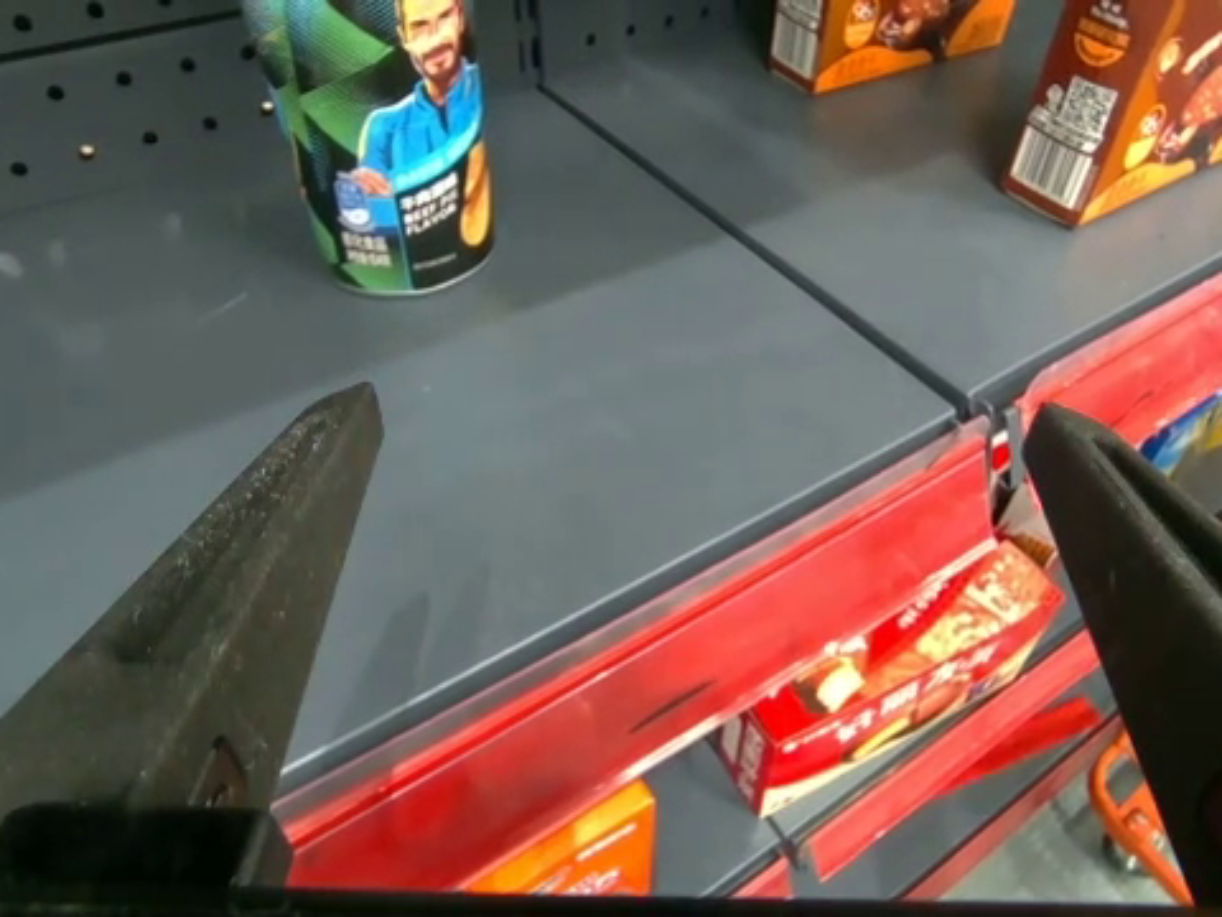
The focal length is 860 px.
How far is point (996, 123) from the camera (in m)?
0.397
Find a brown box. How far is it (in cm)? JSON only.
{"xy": [849, 42], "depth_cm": 40.4}
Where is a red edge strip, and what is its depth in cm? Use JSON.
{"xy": [938, 765], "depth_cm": 63.3}
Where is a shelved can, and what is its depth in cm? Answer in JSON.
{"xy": [372, 75], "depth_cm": 24.6}
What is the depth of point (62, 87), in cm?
32.4
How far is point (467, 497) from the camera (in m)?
0.240
